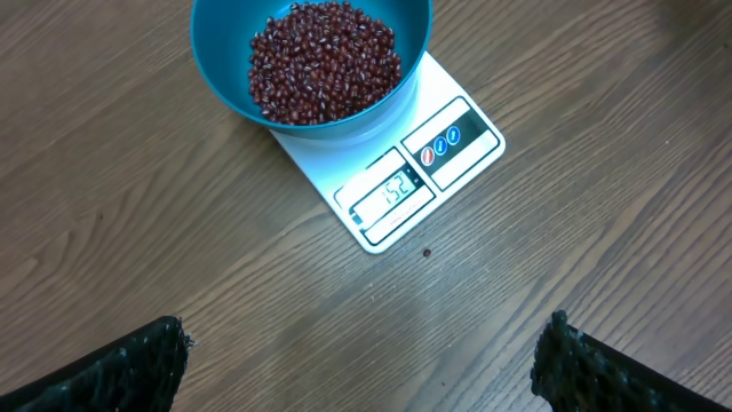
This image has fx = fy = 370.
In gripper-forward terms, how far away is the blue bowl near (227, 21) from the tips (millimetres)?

245 millimetres.

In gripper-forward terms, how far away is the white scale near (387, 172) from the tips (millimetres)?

221 millimetres.

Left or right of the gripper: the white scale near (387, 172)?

Right.

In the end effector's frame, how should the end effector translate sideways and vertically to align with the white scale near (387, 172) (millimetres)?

16 millimetres right, 38 millimetres down.

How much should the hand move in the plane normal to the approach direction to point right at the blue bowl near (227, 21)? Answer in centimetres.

10.7 centimetres left, 7.6 centimetres up.

